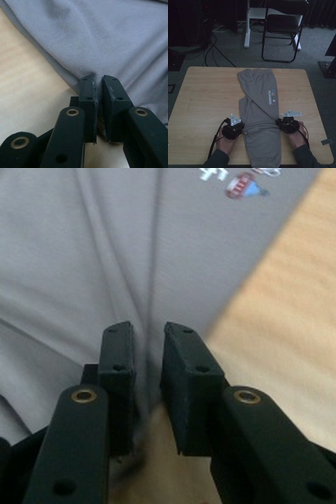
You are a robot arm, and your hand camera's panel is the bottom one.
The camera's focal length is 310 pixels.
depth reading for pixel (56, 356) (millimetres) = 105
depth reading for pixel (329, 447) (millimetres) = 111
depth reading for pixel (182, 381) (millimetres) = 77
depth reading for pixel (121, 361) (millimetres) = 76
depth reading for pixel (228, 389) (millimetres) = 74
